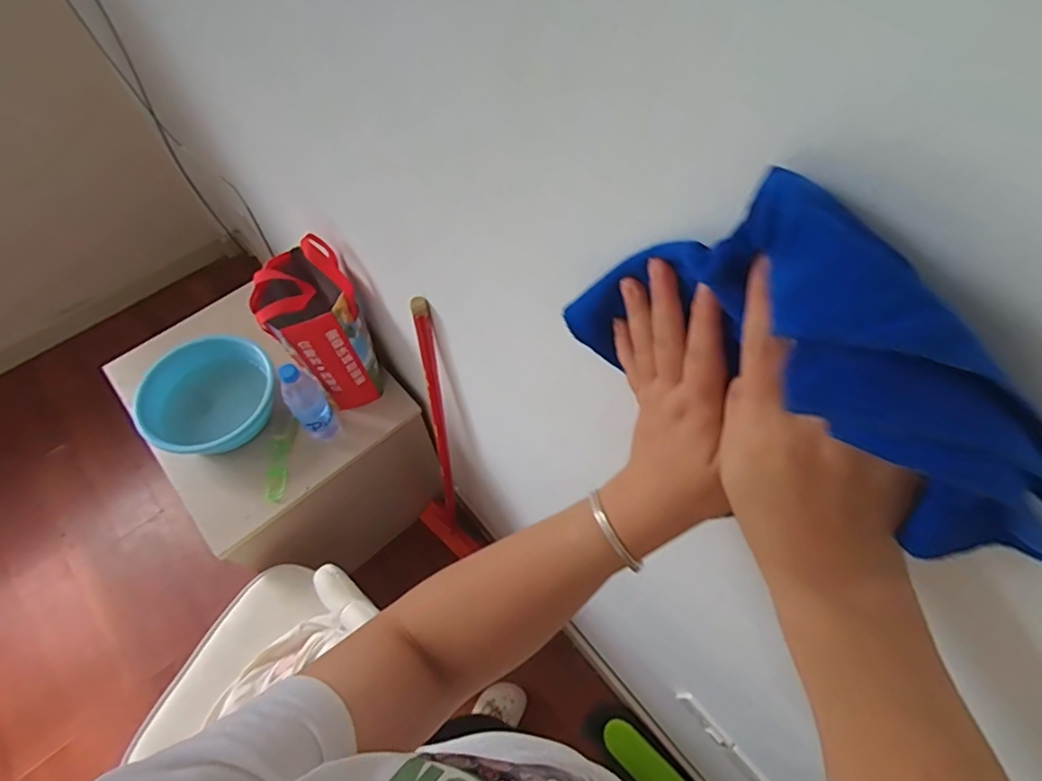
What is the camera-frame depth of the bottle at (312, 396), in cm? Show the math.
Edges: (284, 364), (330, 438)
True size across the line of sight ≈ 15.6 cm
Apparent size = √((330 − 284)² + (438 − 364)²) = 87 px
Focal length ≈ 540 px
Depth = focal length × true size / apparent size = 540 × 15.6 / 87 = 96.8 cm
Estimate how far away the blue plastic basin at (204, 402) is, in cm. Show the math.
Edges: (132, 400), (273, 400)
True size across the line of sight ≈ 27.4 cm
Apparent size = 273 − 132 = 141 px
Depth = focal length × true size / apparent size = 540 × 27.4 / 141 = 104.9 cm
